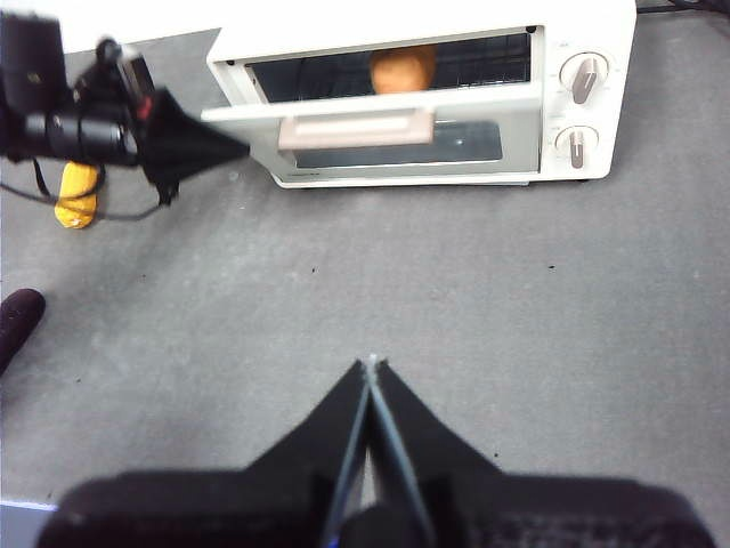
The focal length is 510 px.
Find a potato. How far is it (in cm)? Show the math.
Pixel: (402, 69)
Opposite edges: (371, 73), (432, 67)
Apparent size = sqrt((432 - 371)^2 + (73 - 67)^2) = 61 px
Physical size ≈ 5.8 cm
Distance from the camera = focal length * physical size / apparent size = 510 * 5.8 / 61 = 48.5 cm
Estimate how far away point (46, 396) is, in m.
0.55
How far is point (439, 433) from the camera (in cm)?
9.2
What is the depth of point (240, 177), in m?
0.68
